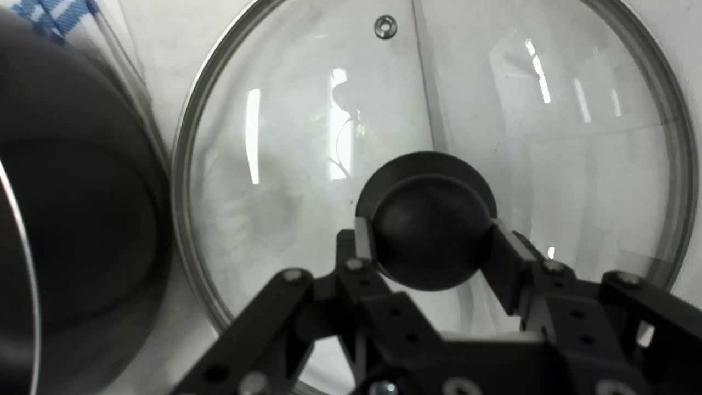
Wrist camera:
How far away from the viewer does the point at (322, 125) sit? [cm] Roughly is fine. Somewhere near 21 cm.
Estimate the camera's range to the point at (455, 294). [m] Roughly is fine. About 0.22 m.
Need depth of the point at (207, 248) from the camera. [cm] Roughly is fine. Around 24 cm.
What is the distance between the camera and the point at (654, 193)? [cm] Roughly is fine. Around 20 cm.
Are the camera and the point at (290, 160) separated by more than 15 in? no
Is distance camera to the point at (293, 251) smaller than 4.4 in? no
